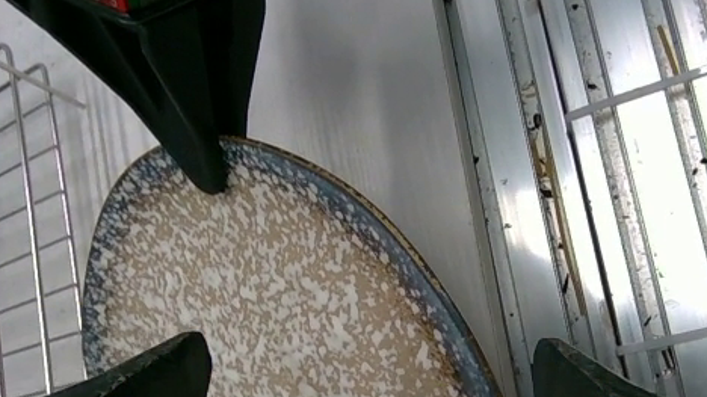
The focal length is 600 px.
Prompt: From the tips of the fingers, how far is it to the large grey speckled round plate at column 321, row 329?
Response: 72 millimeters

